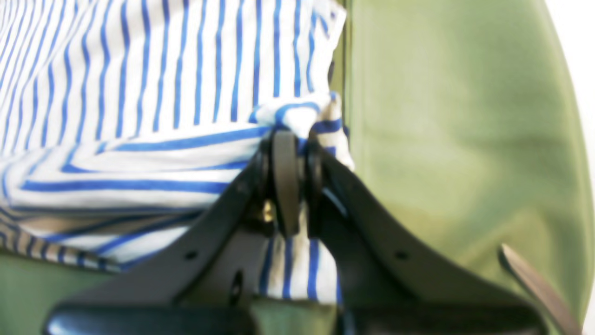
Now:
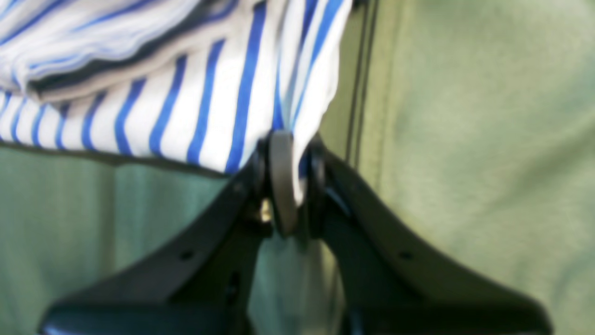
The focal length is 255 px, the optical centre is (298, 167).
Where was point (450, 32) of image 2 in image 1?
[389, 190]
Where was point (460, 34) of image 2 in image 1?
[395, 191]
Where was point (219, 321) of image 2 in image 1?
on the gripper
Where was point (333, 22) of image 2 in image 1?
hidden
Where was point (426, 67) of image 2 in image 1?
hidden
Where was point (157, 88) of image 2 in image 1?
hidden
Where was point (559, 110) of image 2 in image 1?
[456, 235]
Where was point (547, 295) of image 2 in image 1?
out of view
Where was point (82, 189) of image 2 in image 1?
hidden
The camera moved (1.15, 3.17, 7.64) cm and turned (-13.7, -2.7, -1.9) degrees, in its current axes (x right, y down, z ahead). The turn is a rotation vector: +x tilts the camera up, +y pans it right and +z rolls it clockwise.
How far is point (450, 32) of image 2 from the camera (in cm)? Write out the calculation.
Match in image 1: (389, 190)
Lens distortion: small
Corrected for the turn = (389, 190) rotated by (13.7, 2.7, 1.9) degrees = (404, 132)
Parallax in y = 132 − 32 = 100 px
Pixels from centre = 132 − 167 = -35 px
Depth = (focal length × move down − pixels from centre × move ahead) ÷ parallax = (255 × 3.17 − (-35) × 7.64) ÷ 100 = (808.35 − (-267.4)) ÷ 100 = 1075.75 ÷ 100 = 10.8 cm
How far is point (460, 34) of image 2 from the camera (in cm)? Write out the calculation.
Match in image 1: (395, 191)
Lens distortion: small
Corrected for the turn = (395, 191) rotated by (13.7, 2.7, 1.9) degrees = (410, 133)
Parallax in y = 133 − 34 = 99 px
Pixels from centre = 133 − 167 = -34 px
Depth = (focal length × move down − pixels from centre × move ahead) ÷ parallax = (255 × 3.17 − (-34) × 7.64) ÷ 99 = (808.35 − (-259.76)) ÷ 99 = 1068.11 ÷ 99 = 10.8 cm
